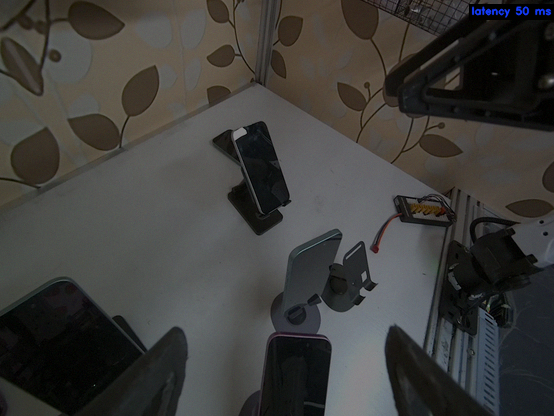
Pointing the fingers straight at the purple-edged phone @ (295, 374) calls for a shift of 0.8 cm right and 16.6 cm down.
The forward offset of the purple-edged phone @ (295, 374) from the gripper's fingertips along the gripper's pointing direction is 7.8 cm.
